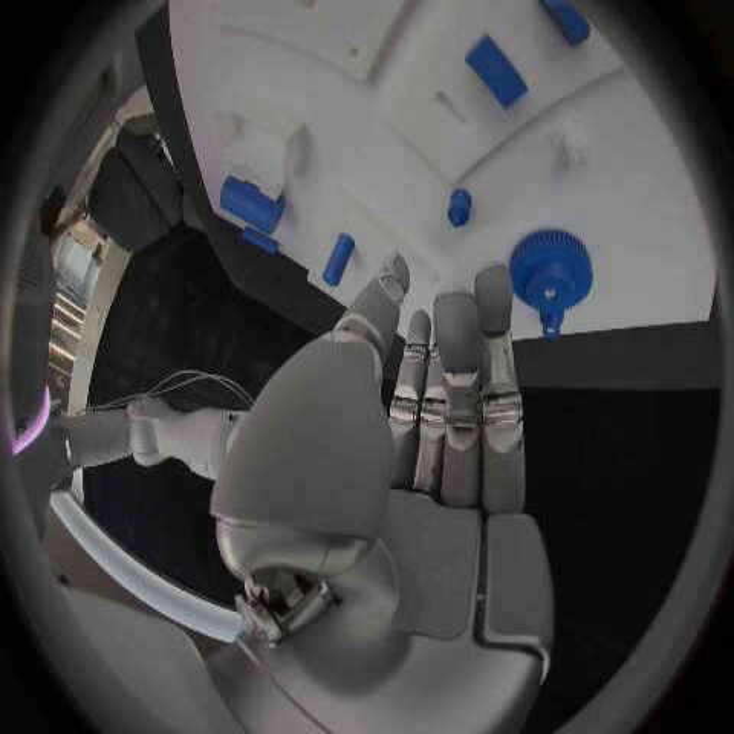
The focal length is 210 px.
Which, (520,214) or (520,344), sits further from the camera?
(520,344)

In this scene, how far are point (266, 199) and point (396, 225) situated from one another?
11.8 centimetres

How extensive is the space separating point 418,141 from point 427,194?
0.111 feet

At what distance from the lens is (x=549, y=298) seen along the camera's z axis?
10.6 centimetres

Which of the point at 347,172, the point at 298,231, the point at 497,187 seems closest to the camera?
the point at 497,187

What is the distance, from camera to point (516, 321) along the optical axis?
0.593 feet

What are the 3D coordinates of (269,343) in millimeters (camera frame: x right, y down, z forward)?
(-486, -94, 939)

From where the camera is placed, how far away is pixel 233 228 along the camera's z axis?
25.9 cm

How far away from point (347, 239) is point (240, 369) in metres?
0.928

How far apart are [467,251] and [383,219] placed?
0.226 feet

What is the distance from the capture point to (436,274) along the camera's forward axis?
175mm

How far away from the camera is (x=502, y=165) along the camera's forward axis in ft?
0.254

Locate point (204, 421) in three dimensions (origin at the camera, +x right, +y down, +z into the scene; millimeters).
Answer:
(-279, 73, 279)

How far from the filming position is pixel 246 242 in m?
0.281

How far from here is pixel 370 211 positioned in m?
0.146

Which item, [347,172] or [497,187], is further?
[347,172]

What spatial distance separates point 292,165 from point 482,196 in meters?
0.134

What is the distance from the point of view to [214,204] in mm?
192

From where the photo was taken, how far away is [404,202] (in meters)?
0.129

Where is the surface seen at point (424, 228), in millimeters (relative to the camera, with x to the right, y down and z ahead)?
(41, -84, 141)

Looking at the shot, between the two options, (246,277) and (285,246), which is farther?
(246,277)

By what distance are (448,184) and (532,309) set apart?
0.123 m

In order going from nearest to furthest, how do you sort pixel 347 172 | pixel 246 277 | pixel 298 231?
pixel 347 172 < pixel 298 231 < pixel 246 277
